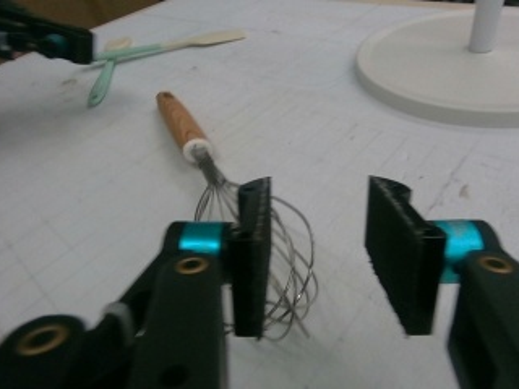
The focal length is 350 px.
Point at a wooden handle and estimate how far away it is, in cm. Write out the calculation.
Location: (182, 125)
Edges: (167, 126), (188, 112)
Apparent size = √((188 - 167)² + (126 - 112)²) = 25 px
Physical size ≈ 2.0 cm
Distance = focal length · physical size / apparent size = 350 · 2.0 / 25 = 28.0 cm
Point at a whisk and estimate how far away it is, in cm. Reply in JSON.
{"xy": [292, 289], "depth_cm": 16.8}
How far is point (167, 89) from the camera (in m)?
0.355
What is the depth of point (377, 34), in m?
0.353
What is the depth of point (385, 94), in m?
0.274
